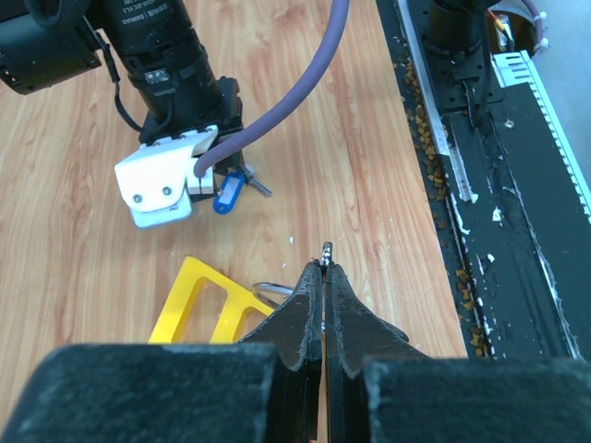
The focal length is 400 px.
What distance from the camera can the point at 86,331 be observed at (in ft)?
1.267

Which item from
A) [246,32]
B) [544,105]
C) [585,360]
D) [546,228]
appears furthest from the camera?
[246,32]

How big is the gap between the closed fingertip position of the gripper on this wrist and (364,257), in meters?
0.227

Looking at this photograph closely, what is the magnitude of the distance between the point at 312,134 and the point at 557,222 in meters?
0.259

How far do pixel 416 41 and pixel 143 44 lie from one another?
0.332m

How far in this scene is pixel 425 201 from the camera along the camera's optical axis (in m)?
0.382

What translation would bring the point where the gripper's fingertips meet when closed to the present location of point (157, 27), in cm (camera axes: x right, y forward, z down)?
(-9.9, 11.6, -14.4)

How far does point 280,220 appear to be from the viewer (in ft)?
1.315

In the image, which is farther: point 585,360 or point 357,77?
point 357,77

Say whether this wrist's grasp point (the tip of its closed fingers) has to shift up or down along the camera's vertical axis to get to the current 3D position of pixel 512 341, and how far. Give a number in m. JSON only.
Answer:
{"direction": "down", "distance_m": 0.082}

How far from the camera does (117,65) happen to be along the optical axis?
0.539m

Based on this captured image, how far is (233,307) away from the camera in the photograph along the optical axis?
355mm

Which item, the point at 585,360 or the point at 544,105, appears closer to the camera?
the point at 585,360

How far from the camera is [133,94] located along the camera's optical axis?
0.505 meters

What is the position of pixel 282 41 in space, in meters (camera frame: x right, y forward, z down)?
(-0.016, 0.509, -0.227)

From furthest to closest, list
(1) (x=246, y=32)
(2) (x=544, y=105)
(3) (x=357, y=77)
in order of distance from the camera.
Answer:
(1) (x=246, y=32)
(3) (x=357, y=77)
(2) (x=544, y=105)

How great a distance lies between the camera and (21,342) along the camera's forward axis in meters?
0.393

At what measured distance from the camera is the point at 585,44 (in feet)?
1.404

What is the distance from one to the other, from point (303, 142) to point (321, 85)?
8.3 centimetres

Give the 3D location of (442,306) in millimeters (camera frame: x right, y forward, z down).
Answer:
(129, 338, 75)

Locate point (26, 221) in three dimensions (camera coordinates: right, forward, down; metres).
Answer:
(-0.290, 0.453, 0.001)

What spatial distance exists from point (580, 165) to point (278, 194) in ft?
0.988

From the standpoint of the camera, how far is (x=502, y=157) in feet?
1.262

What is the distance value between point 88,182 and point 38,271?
107 millimetres

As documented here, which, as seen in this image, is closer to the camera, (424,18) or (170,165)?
(170,165)

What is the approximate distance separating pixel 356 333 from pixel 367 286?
0.281 metres

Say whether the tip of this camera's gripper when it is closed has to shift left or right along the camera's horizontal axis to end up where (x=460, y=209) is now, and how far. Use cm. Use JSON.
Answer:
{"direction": "right", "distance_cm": 14.8}
